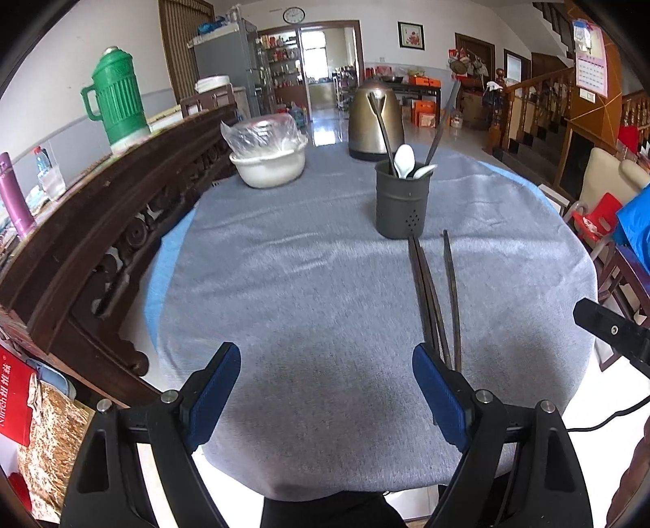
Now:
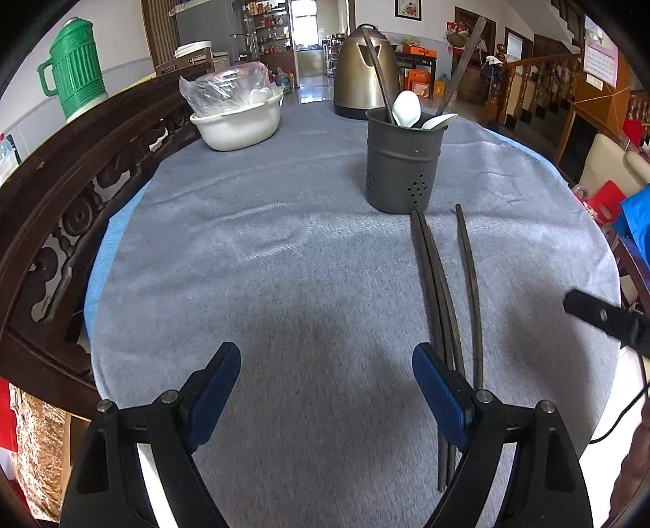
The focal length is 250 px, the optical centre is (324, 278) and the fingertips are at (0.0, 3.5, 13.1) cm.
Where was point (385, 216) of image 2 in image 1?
[390, 241]
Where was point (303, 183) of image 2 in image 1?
[328, 217]
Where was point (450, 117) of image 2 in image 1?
[434, 168]
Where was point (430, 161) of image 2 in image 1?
[421, 199]
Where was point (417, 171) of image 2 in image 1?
[411, 208]
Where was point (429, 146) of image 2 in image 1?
[419, 189]
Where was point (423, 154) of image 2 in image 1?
[415, 196]
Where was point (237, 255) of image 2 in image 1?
[284, 269]
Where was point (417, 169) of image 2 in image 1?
[411, 206]
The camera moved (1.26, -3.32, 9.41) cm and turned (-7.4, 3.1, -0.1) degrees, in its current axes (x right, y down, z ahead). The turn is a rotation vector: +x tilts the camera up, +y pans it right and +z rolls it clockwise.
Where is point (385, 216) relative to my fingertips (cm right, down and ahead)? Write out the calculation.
In image 1: (390, 241)
Lens distortion: small
With the camera's turn undone = (390, 241) rotated by (7.4, -3.1, 0.1) degrees = (377, 208)
Shift in x = 377 - 385 = -8 px, too small to triangulate
Depth ≈ 24.8 cm
Right of the camera ≈ 6.3 cm
Down from the camera ≈ -6.4 cm
From the fingertips = (right, down, depth) - fingertips = (6.3, -6.4, 24.8) - (0.0, 3.5, 13.1) = (6.3, -9.9, 11.7) cm
Would closing now pinch that exact spot? no
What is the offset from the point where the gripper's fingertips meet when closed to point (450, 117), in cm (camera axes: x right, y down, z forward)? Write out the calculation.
In image 1: (434, 168)
Lens distortion: too large to triangulate
Depth ≈ 16.4 cm
Right of the camera ≈ 11.0 cm
Down from the camera ≈ -14.1 cm
From the fingertips = (right, down, depth) - fingertips = (11.0, -14.1, 16.4) - (0.0, 3.5, 13.1) = (11.0, -17.6, 3.3) cm
Would closing now pinch that exact spot? no
